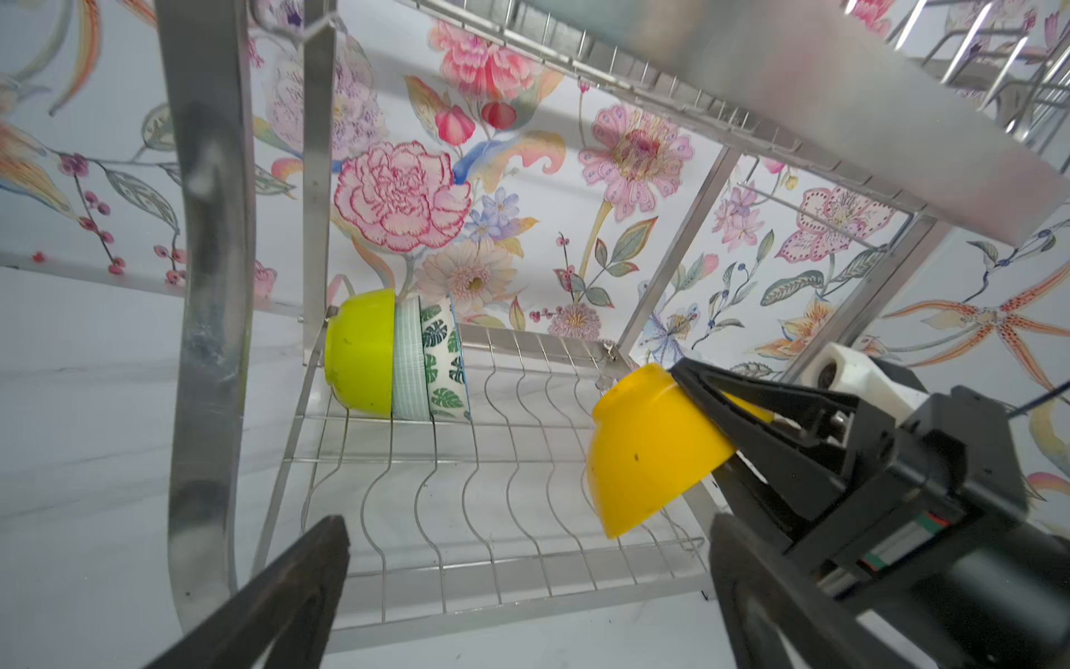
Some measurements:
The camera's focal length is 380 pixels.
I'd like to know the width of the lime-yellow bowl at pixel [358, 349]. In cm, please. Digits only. 5.7
